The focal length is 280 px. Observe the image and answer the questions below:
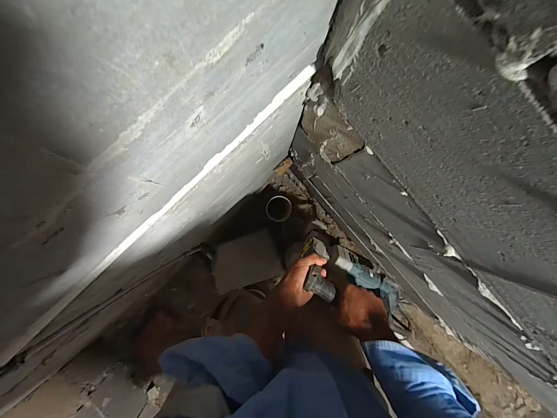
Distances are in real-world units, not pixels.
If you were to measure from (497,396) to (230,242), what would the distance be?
128.9cm

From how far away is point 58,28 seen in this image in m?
0.069

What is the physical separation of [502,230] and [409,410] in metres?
0.316

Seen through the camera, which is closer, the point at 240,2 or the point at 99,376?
the point at 240,2

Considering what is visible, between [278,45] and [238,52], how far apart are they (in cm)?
4.5

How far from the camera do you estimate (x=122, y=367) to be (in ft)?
3.783

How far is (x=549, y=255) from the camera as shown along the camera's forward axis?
20.6cm

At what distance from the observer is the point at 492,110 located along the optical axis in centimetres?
15.7

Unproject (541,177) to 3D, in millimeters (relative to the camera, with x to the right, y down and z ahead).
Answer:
(152, -18, 162)

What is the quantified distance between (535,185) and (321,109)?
0.250m

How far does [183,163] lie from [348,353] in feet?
1.672

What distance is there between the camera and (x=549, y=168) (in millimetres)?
153

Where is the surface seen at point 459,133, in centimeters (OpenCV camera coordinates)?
(12.3, -5.2, 19.1)

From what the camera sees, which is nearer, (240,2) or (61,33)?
(61,33)

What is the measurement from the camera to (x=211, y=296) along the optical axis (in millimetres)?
1252

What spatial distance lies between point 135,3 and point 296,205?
1123 mm

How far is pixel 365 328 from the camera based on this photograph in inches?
19.15

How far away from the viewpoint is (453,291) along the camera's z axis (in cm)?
47.3

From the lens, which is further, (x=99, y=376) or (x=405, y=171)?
(x=99, y=376)

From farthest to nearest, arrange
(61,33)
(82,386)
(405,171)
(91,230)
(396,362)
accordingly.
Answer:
(82,386), (396,362), (405,171), (91,230), (61,33)

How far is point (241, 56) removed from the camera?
0.156 m

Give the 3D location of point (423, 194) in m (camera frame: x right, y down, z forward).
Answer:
(0.157, -0.016, 0.304)

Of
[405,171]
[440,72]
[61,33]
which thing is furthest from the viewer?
[405,171]
